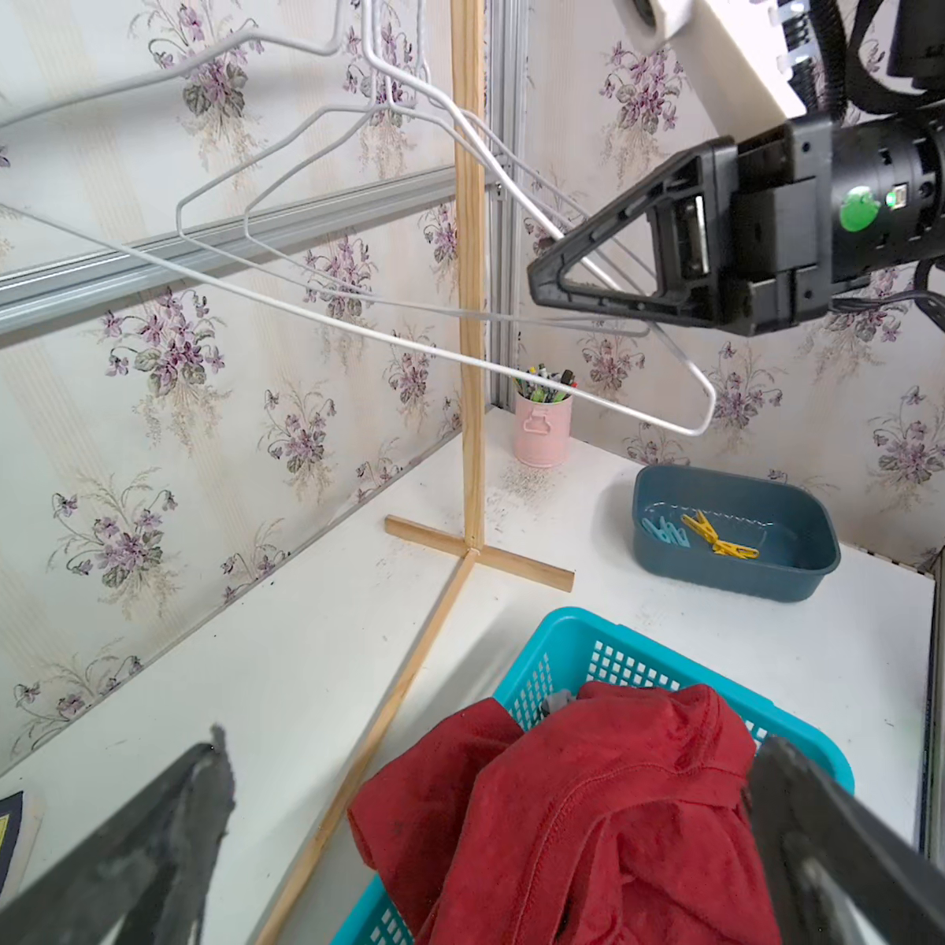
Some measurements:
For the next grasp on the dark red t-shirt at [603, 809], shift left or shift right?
Hmm, right.

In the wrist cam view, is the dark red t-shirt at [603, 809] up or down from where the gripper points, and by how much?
201 millimetres down relative to the gripper axis.

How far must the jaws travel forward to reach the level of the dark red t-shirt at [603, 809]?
The dark red t-shirt at [603, 809]: 117 millimetres.

